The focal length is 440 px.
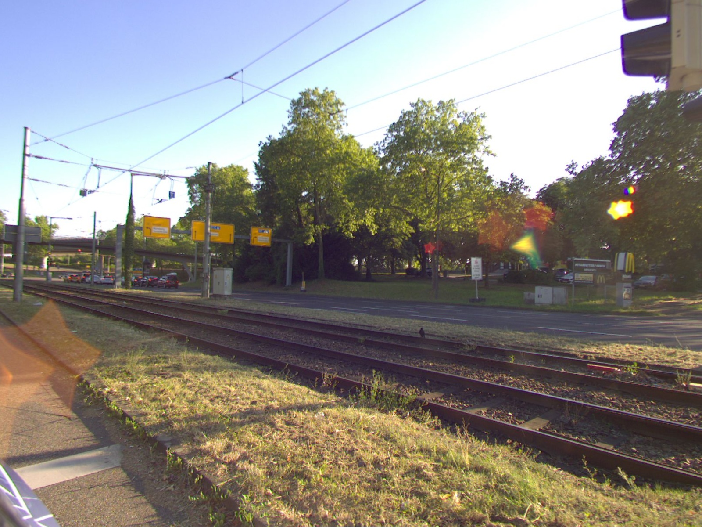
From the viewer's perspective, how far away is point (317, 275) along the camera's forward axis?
52636 mm

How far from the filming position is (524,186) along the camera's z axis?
3325 centimetres

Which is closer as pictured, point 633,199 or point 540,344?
point 540,344

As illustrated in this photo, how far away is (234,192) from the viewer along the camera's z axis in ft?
226

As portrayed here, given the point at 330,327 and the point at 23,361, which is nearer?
the point at 23,361

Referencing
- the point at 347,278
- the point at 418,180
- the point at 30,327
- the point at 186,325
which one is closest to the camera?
the point at 30,327

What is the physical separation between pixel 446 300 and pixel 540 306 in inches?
332

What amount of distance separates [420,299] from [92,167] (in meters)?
24.6

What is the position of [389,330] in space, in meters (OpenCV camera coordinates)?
(1.19, 1.99, 13.39)

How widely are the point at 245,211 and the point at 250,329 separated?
170 feet

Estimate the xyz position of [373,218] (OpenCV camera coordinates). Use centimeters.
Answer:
(273, -536, 5348)

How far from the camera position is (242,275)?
63.9m

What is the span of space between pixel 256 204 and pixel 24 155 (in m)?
46.8

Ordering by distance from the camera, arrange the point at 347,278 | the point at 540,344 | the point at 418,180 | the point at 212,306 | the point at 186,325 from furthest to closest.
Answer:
1. the point at 347,278
2. the point at 418,180
3. the point at 212,306
4. the point at 186,325
5. the point at 540,344

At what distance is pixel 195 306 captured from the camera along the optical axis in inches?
881

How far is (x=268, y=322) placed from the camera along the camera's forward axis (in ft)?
53.8

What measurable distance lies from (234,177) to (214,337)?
7061 centimetres

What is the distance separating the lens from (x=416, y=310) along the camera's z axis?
24470 millimetres

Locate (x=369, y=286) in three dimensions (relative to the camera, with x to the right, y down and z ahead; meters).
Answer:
(1.94, 2.32, 46.37)

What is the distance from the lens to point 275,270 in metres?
57.7

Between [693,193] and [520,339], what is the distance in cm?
2746

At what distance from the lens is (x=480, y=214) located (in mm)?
33764

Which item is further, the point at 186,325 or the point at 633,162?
the point at 633,162
